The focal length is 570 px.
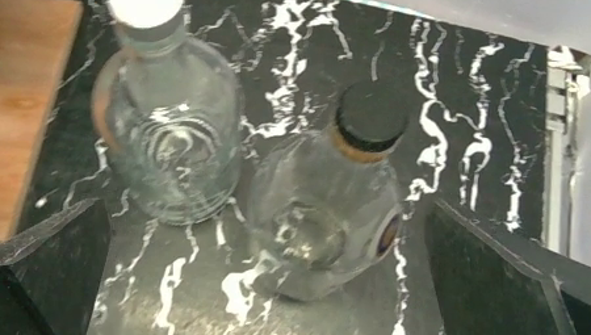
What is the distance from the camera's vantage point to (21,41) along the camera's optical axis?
1.584 ft

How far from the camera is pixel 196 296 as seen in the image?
441 mm

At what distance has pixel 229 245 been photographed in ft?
1.499

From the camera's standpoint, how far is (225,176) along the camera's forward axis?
398mm

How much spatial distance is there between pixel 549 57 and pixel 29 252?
1.830ft

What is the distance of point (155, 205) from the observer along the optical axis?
41.1 cm

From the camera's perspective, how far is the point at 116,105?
0.321 m

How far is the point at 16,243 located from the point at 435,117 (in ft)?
1.469

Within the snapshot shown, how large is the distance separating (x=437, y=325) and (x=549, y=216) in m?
0.147

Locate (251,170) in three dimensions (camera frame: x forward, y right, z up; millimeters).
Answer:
(480, -37, -2)

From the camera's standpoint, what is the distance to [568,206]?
530mm

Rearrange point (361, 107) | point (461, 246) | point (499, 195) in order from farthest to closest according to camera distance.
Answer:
point (499, 195) → point (361, 107) → point (461, 246)

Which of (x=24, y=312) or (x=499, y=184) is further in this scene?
(x=499, y=184)

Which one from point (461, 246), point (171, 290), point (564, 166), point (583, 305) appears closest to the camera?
point (583, 305)

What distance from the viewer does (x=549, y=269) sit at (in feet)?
0.314

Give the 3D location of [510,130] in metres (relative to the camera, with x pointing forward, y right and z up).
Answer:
(0.517, 0.192, 0.034)

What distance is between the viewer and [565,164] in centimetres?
53.9

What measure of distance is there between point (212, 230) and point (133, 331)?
3.77 inches

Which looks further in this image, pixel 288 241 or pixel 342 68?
pixel 342 68

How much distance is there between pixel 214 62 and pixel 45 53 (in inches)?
9.13

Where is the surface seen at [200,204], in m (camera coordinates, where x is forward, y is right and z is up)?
(0.412, -0.069, -0.026)

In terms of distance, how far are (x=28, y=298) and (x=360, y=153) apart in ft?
0.494
